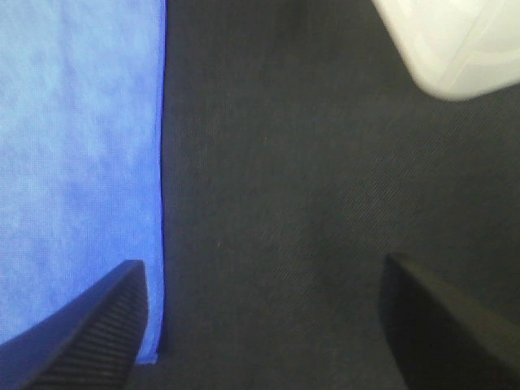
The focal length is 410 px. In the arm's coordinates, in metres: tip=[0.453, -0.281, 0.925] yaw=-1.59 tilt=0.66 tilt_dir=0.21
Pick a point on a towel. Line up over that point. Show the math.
Towel: at (82, 61)
Where the gripper would land: (298, 291)
Error right in the image ≈ -0.189 m
Error up in the image ≈ 0.201 m
Image right, in the arm's axes = (cos(yaw), sin(yaw)) = (cos(-1.59), sin(-1.59)) = (-0.019, -1.000)
Image up, in the arm's axes = (-sin(yaw), cos(yaw)) = (1.000, -0.019)
Move = error right * image right + error up * image up = -0.189 * (-0.019, -1.000) + 0.201 * (1.000, -0.019) = (0.205, 0.185) m
New position = tip + move = (0.453, -0.281) + (0.205, 0.185) = (0.658, -0.096) m
Length of the move = sqrt(0.205^2 + 0.185^2) = 0.276 m
Lined up before the move (within 0.02 m)? 0.276 >= 0.02, so no
